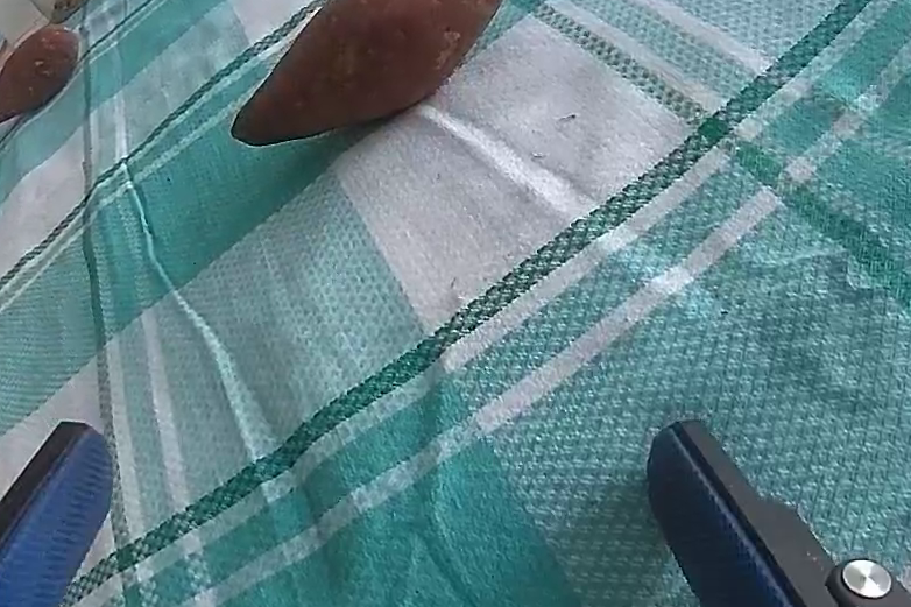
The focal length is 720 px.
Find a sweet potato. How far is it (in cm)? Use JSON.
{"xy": [387, 37], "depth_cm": 19.1}
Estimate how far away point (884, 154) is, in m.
0.12
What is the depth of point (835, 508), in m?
0.09
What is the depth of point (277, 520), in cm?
14.9
